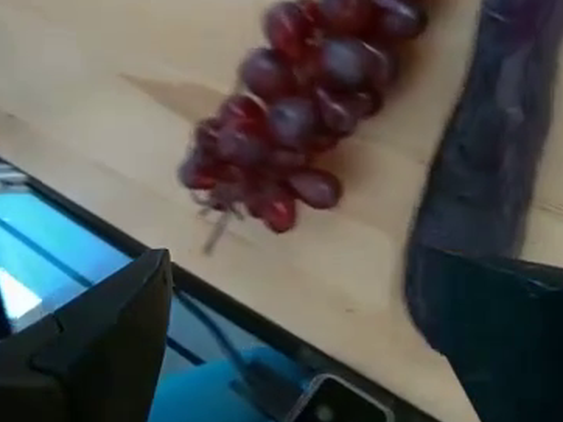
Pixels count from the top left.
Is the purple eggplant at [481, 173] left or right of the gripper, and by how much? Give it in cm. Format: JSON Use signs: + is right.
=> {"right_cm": 6.2}
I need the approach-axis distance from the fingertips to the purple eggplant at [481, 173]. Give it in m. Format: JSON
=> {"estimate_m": 0.054}
